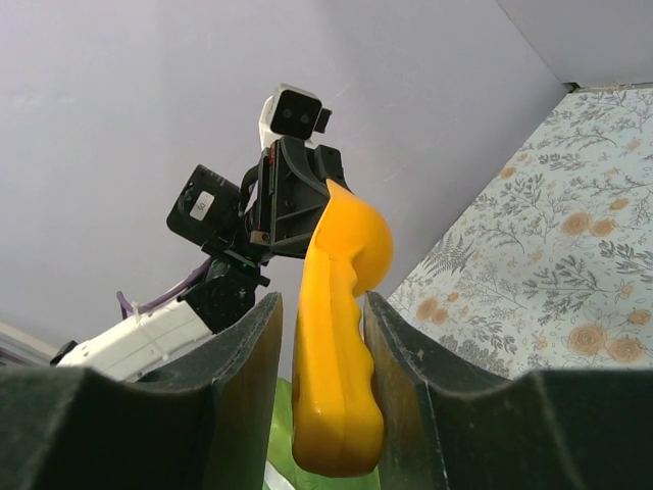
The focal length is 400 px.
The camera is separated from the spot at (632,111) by 60.1 cm.
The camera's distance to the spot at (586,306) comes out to 47.1 cm.
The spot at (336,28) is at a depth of 69.4 cm.
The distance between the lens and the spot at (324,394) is 10.1 cm.
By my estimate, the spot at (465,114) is 79.1 cm from the camera.
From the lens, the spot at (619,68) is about 64.9 cm away.
